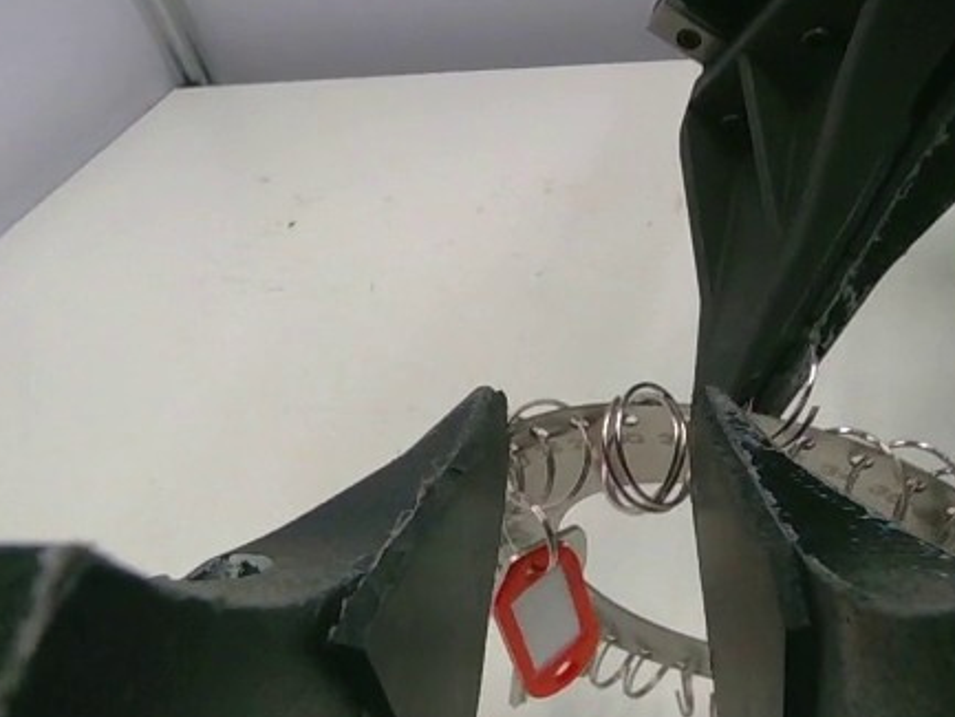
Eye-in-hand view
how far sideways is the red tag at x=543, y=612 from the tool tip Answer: Measured left/right from the fingertips, the red tag at x=543, y=612 sits 1.2 cm left.
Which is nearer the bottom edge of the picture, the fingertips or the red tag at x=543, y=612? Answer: The red tag at x=543, y=612 is nearer the bottom of the picture than the fingertips.
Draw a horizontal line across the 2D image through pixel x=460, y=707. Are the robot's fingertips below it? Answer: No.
